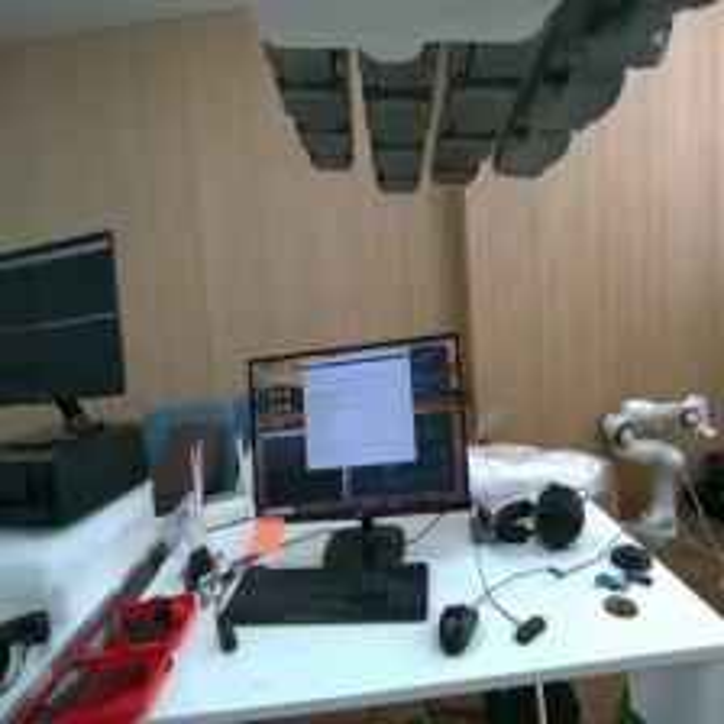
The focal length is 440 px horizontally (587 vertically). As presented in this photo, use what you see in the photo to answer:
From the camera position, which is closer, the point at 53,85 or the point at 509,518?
the point at 509,518

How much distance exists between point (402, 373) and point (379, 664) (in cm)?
49.3

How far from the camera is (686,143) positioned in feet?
8.645

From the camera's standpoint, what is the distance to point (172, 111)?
108.08 inches

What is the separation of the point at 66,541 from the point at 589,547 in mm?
1216

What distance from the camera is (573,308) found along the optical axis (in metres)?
2.603

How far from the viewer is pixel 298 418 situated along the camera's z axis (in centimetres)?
112.4

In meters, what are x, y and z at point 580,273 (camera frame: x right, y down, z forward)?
(1.260, -0.390, 2.598)

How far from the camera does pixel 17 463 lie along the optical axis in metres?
1.067

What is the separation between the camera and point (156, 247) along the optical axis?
2774mm

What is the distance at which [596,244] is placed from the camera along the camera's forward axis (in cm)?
260.4

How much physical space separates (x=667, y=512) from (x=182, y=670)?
8.502 ft

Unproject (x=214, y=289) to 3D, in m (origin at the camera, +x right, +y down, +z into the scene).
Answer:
(-0.949, -0.338, 2.770)

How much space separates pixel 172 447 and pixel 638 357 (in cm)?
274.4

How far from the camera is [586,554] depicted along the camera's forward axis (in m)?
0.997

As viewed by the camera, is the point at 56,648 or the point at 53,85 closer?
the point at 56,648

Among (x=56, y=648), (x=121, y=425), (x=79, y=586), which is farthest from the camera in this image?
(x=121, y=425)

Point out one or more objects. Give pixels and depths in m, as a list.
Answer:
- keyboard [328,596]: 0.951 m
- monitor [360,434]: 1.099 m
